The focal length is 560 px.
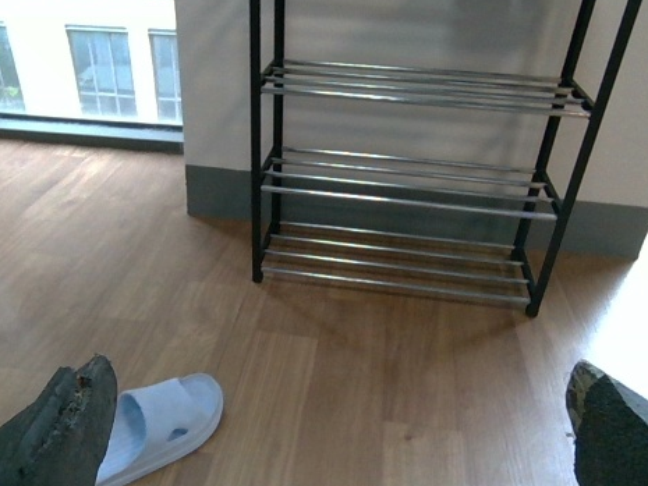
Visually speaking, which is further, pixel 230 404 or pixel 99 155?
pixel 99 155

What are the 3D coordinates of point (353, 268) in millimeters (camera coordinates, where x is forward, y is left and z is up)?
(1065, -54, -48)

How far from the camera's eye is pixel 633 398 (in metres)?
0.088

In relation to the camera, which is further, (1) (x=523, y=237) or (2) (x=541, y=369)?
(1) (x=523, y=237)

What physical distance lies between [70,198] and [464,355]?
962 mm

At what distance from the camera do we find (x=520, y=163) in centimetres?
115.9

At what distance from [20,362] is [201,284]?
0.323 meters

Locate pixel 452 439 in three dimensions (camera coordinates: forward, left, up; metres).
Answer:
(0.723, -0.165, -0.254)

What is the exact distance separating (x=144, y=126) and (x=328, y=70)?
0.829 meters

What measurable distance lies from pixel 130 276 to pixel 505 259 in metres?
0.727

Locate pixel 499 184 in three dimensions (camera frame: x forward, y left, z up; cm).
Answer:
(107.1, -32.8, 11.0)

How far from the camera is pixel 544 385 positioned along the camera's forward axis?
0.817 m

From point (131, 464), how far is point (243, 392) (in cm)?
18.2

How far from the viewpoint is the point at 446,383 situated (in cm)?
80.9

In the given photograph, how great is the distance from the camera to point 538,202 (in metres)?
1.161

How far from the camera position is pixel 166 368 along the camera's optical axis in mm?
802

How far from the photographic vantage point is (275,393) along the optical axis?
0.775 meters

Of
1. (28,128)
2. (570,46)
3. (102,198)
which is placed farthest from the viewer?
(28,128)

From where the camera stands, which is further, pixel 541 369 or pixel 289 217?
pixel 289 217

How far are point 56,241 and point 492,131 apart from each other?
91.4 cm

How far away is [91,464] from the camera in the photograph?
0.287ft

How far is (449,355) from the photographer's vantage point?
861mm

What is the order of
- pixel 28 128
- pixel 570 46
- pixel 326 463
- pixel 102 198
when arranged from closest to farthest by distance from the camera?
1. pixel 326 463
2. pixel 570 46
3. pixel 102 198
4. pixel 28 128
